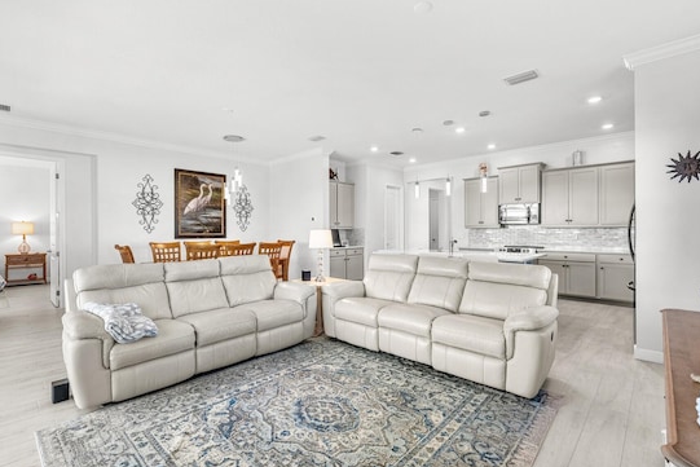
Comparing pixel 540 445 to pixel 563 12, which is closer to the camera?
pixel 540 445

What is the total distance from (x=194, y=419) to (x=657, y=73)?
4.64 meters

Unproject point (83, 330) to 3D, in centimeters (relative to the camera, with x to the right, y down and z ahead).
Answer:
(-184, 67, 242)

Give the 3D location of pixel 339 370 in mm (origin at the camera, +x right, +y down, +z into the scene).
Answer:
(-99, 1182, 3158)

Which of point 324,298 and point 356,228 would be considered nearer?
point 324,298

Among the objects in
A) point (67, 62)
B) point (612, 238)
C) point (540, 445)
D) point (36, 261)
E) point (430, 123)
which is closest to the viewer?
point (540, 445)

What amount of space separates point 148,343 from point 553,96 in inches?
187

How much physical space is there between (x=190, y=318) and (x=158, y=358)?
51cm

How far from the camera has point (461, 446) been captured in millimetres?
2124

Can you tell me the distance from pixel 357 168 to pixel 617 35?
5.33 metres

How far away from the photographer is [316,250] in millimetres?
6969

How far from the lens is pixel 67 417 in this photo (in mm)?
2344

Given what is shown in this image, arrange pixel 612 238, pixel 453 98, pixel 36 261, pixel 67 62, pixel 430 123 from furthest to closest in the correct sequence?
pixel 36 261 > pixel 612 238 > pixel 430 123 > pixel 453 98 > pixel 67 62

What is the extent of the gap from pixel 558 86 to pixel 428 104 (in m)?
1.32

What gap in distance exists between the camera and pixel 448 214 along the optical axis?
867cm

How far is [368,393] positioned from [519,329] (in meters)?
1.20

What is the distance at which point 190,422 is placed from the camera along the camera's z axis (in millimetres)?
2300

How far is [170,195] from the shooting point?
20.4ft

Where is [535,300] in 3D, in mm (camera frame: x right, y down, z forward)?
(1572, 576, 3223)

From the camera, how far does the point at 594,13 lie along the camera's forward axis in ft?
8.70

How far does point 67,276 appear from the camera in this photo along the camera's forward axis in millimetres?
5241

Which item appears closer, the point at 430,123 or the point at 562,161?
the point at 430,123

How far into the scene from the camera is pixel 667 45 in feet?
10.4
